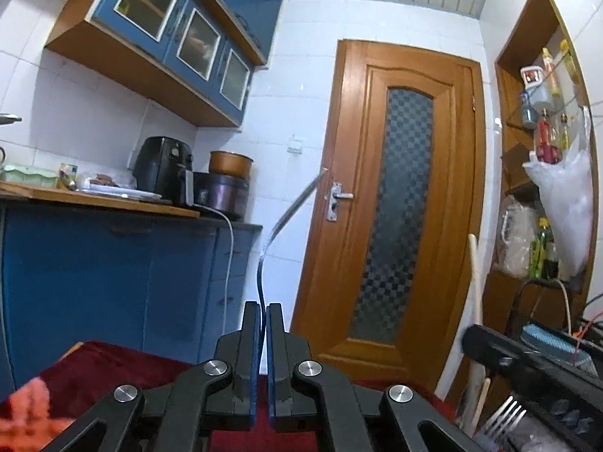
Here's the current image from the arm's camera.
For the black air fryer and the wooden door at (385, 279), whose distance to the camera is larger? The wooden door is more distant.
